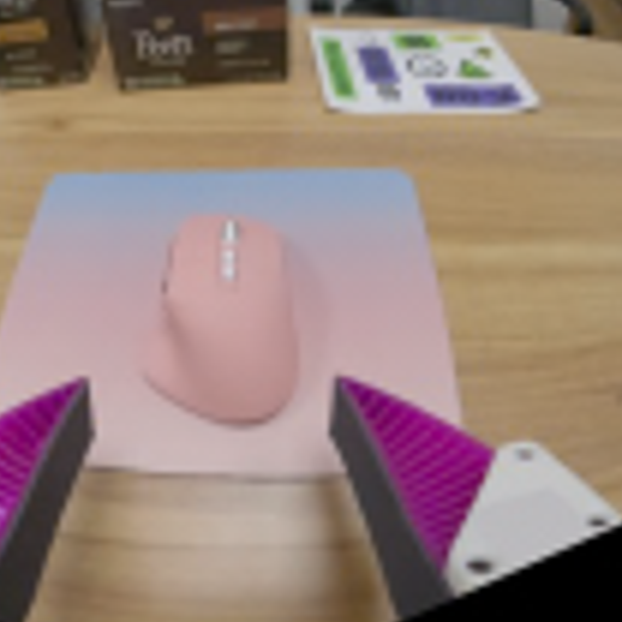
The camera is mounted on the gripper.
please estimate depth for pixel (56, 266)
30.0 cm, roughly.
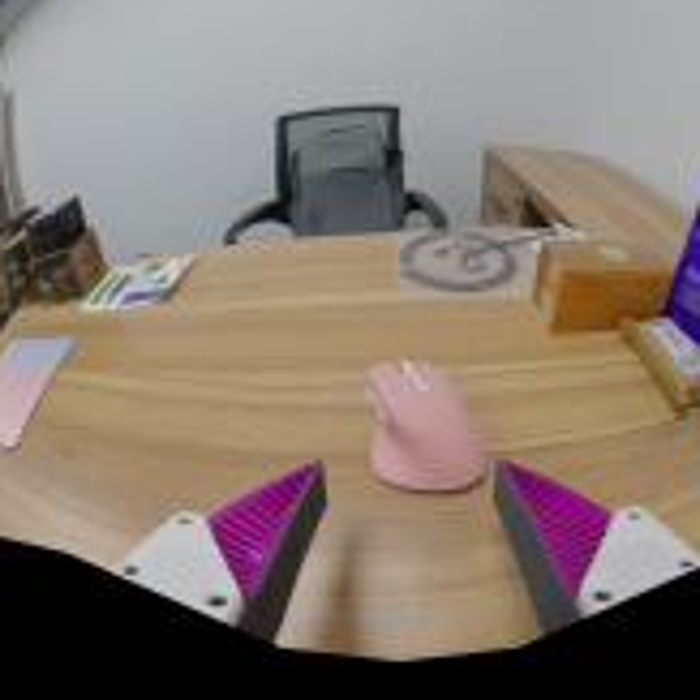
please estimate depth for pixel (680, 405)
23.1 cm, roughly.
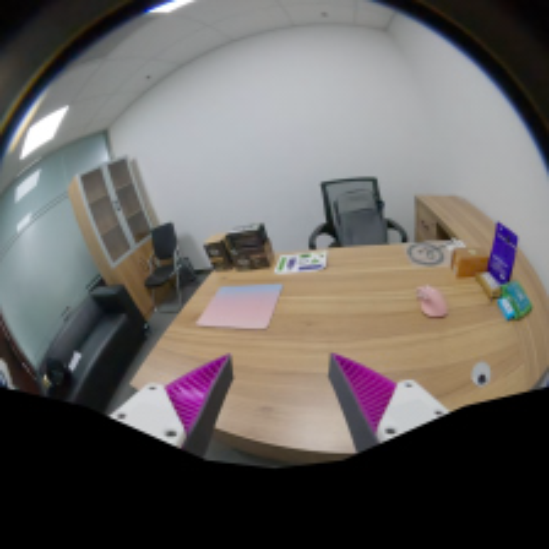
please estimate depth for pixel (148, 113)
160.5 cm, roughly.
